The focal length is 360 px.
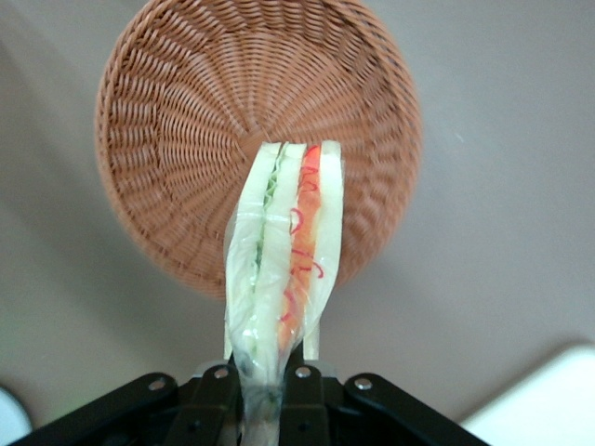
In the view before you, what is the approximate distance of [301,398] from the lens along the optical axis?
0.327 ft

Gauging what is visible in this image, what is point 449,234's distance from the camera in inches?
14.42

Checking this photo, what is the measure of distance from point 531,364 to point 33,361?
60.1 cm

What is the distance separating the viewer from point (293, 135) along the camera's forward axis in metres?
0.348

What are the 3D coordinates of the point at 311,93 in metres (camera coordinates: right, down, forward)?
(0.011, -0.126, 0.337)

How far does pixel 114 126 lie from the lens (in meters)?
0.335

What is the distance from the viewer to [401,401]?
100 mm

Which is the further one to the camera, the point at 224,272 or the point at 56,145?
the point at 56,145

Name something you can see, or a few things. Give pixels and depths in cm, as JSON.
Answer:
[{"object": "basket", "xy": [177, 140], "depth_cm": 36.5}, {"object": "tray", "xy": [548, 404], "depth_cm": 39.2}, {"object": "sandwich", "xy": [284, 251], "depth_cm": 16.0}]

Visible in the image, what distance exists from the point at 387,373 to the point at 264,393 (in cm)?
32.1

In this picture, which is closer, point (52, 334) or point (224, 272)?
point (224, 272)

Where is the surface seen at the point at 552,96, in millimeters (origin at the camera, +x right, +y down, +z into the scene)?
(231, -120, 327)

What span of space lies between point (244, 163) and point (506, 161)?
255 millimetres

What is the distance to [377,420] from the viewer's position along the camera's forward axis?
0.097 meters

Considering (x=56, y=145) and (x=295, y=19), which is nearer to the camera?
(x=295, y=19)

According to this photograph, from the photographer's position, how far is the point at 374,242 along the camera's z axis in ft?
1.060

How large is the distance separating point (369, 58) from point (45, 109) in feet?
1.132

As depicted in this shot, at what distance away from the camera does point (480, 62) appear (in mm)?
328
